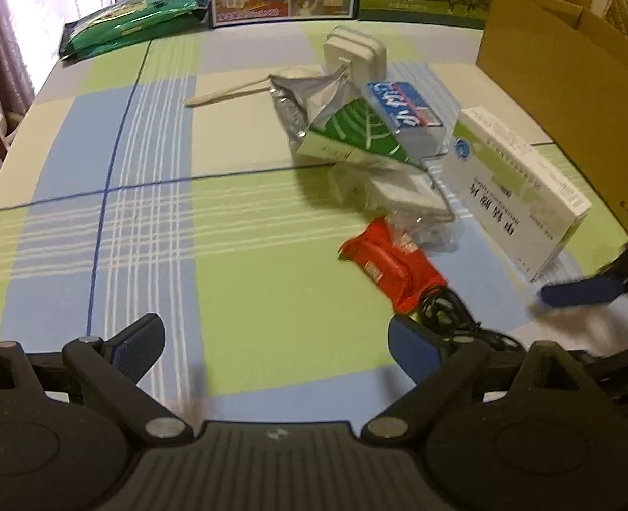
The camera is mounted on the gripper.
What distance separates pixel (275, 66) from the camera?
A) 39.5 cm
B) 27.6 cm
A)
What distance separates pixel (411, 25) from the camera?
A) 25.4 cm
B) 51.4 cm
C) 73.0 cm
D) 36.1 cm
B)
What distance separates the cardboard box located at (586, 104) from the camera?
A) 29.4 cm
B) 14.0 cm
A)
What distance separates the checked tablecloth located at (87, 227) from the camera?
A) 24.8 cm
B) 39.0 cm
A)
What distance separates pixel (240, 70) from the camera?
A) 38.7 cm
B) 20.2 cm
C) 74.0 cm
A)
